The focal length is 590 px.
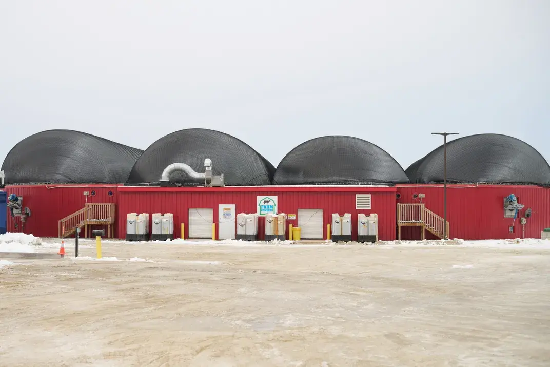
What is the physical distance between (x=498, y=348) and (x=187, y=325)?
200 inches

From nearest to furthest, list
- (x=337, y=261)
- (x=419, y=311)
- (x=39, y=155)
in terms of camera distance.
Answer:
1. (x=419, y=311)
2. (x=337, y=261)
3. (x=39, y=155)

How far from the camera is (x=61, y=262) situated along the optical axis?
20.9 m

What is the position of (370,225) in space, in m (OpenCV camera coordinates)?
(5.52, 2.41, 33.97)

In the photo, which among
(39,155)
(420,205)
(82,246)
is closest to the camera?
(82,246)

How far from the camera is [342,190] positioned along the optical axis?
35375mm

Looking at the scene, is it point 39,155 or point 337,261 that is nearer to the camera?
point 337,261

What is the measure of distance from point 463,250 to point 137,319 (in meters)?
20.7

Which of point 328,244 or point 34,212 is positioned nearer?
point 328,244

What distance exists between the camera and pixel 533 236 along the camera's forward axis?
37625 mm

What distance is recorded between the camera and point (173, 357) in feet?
26.6

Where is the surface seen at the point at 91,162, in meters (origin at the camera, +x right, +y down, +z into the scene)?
(-13.74, -1.53, 43.75)

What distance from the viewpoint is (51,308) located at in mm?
11773

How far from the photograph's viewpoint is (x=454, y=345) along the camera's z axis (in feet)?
29.0

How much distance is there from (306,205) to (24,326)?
1033 inches

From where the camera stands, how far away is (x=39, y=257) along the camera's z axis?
2255 cm

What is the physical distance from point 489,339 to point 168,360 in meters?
5.00

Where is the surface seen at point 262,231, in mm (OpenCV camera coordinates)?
(-770, 2952, 35844)

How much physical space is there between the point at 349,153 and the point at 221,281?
25732 mm

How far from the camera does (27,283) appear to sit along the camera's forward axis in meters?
15.4

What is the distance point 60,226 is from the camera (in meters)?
38.9

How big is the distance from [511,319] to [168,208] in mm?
28145

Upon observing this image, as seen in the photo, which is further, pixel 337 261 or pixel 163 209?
pixel 163 209
